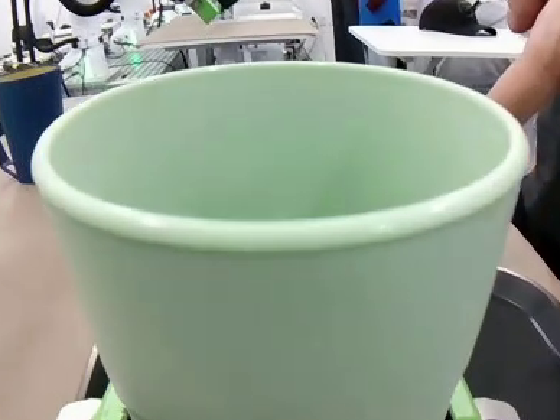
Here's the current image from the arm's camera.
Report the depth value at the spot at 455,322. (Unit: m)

0.071 m

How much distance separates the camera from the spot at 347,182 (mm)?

128 mm

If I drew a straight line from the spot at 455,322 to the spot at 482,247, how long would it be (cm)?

1.3 cm

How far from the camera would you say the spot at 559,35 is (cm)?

17.7 cm

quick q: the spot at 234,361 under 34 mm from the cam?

No

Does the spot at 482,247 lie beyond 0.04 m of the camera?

Yes

